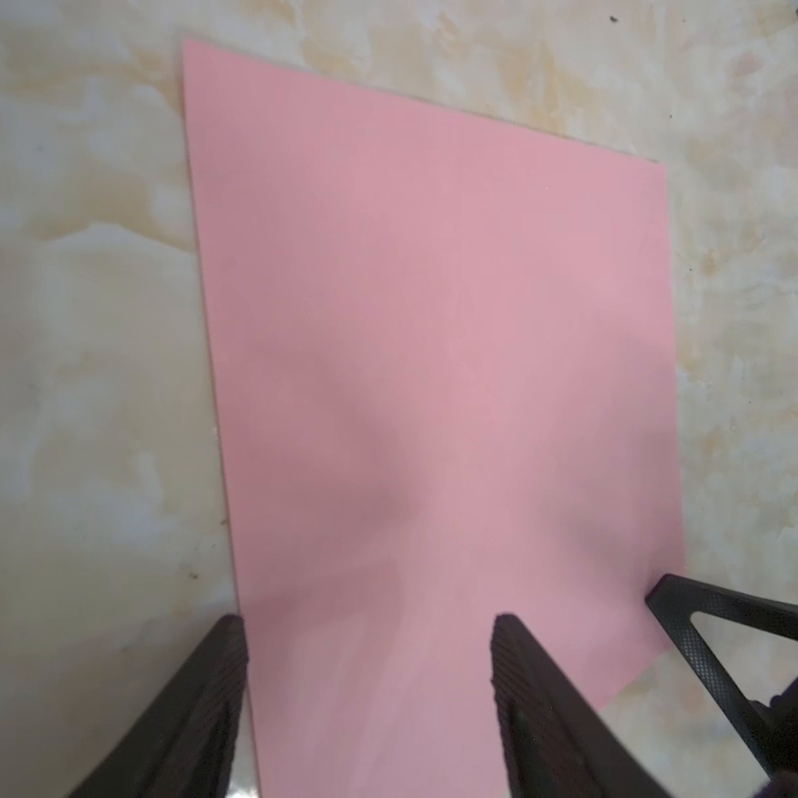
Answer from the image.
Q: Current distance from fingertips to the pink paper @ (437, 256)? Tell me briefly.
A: Distance from the fingertips to the pink paper @ (437, 256): 9.2 cm.
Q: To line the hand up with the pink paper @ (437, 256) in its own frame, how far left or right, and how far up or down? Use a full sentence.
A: The gripper should go 1.8 cm to the right and 6.2 cm up.
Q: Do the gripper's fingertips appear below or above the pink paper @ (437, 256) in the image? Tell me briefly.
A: The gripper's fingertips appear below the pink paper @ (437, 256) in the image.
